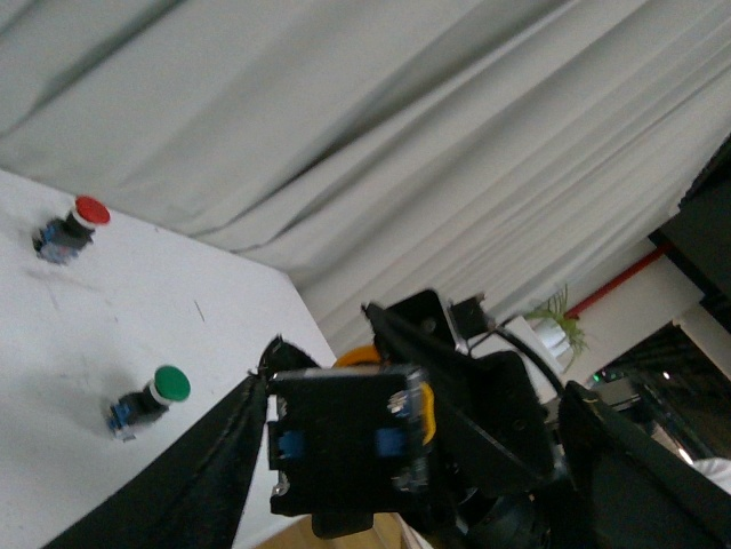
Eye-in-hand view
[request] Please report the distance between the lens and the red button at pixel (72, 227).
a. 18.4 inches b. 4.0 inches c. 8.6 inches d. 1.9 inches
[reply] a. 18.4 inches
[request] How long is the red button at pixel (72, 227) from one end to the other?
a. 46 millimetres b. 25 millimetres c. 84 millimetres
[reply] c. 84 millimetres
